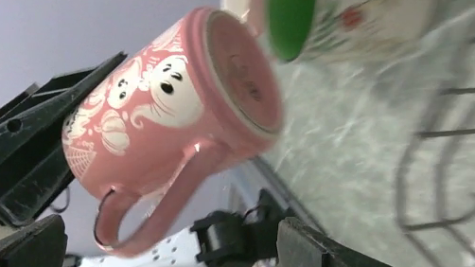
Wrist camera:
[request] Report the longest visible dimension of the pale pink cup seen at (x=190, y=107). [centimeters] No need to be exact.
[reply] 13 cm, roughly.
